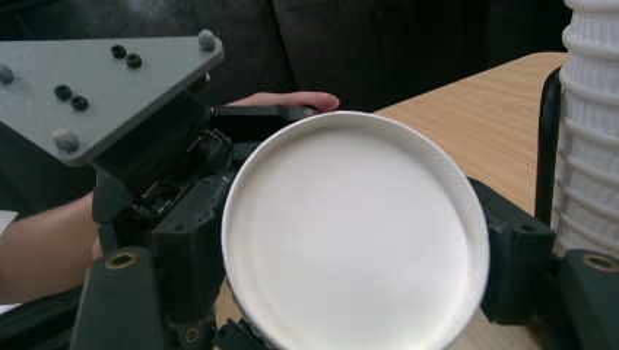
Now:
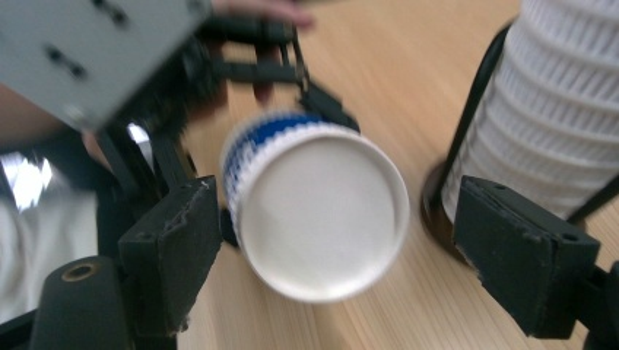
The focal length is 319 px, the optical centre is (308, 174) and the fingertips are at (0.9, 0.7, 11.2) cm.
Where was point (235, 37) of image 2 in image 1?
[257, 123]
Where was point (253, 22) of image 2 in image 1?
[273, 107]
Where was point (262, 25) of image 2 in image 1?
[282, 109]
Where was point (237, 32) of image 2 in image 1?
[258, 115]
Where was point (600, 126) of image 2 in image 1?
out of view
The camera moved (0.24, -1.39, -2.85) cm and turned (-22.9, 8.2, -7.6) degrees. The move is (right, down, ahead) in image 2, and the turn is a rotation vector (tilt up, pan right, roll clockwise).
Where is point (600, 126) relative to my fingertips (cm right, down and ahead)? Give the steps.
Match in image 1: out of view, so can't triangulate
Estimated depth ≈ 12.1 cm
Right of the camera = (x − centre x) × depth ÷ focal length = (600 − 308) × 12.1 ÷ 319 = 11.1 cm
Down from the camera = (y − centre y) × depth ÷ focal length = (126 − 174) × 12.1 ÷ 319 = -1.8 cm
Offset = (right, down, depth) − fingertips = (11.1, -1.8, 12.1) − (0.9, 0.7, 11.2) = (10.2, -2.5, 0.9) cm
Between the fingers? no
